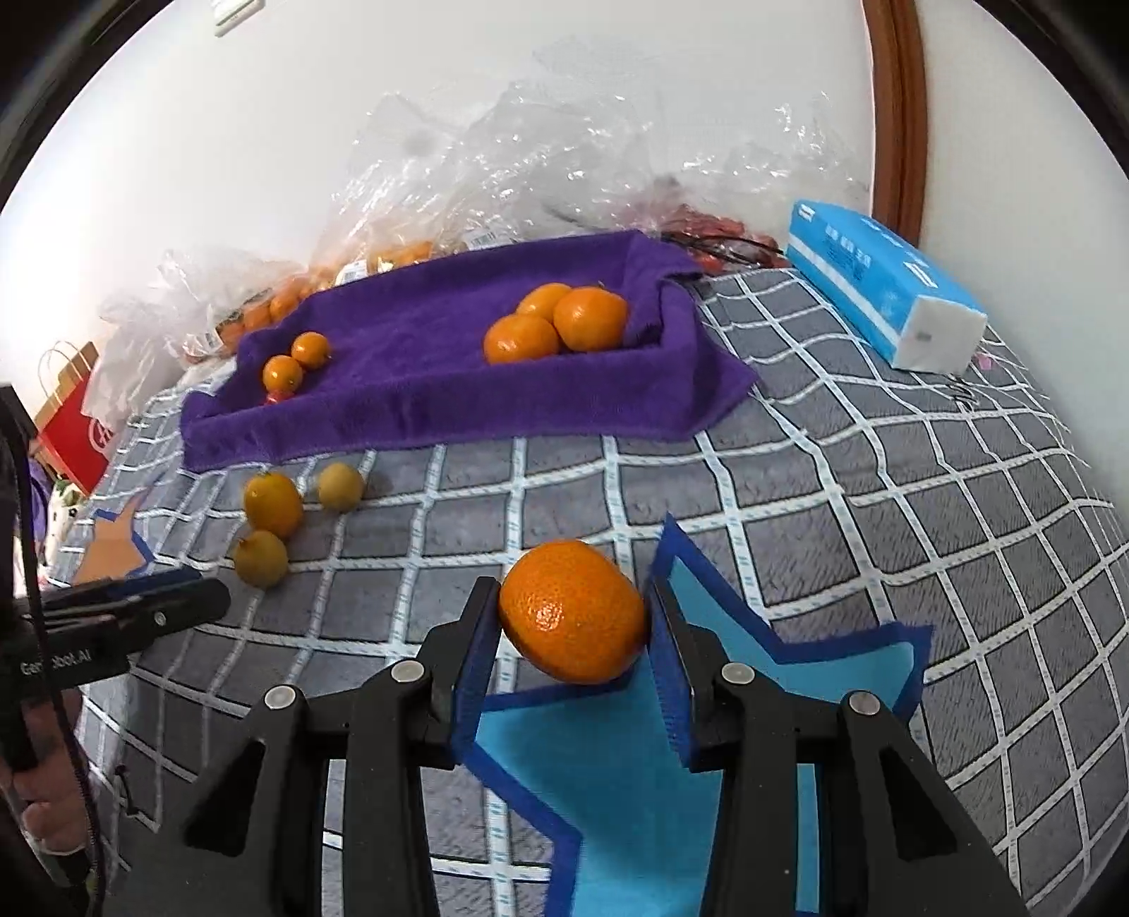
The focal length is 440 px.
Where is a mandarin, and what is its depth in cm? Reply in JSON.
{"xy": [574, 611], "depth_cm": 9.9}
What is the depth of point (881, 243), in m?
0.20
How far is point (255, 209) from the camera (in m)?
0.39
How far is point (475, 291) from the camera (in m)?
0.34
